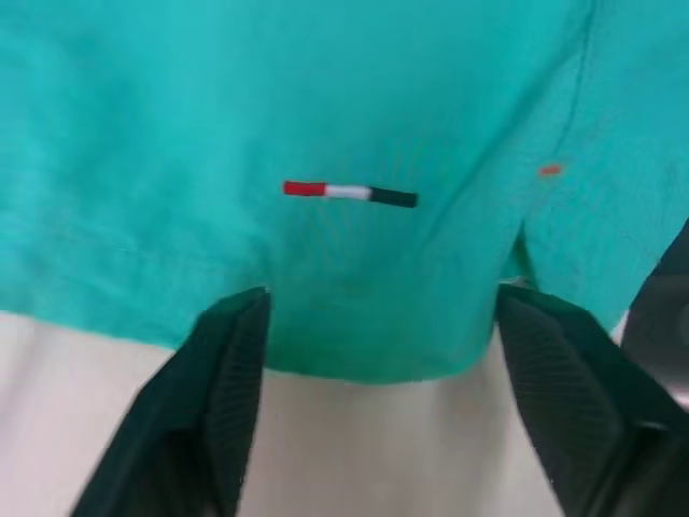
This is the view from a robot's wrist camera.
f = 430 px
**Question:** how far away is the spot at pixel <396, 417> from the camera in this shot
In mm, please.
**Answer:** 104 millimetres.

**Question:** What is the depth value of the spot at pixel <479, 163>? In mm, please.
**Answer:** 101 millimetres.

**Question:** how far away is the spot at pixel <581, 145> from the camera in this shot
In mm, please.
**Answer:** 101 millimetres.

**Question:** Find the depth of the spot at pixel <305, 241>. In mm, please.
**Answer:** 103 millimetres.

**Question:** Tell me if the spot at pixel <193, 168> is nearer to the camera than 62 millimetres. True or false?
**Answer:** False.

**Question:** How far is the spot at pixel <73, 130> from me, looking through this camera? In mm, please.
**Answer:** 97 millimetres.

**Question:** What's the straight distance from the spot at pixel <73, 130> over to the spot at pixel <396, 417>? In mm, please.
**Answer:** 102 millimetres.

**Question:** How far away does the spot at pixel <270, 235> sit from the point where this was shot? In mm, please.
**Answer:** 103 millimetres.

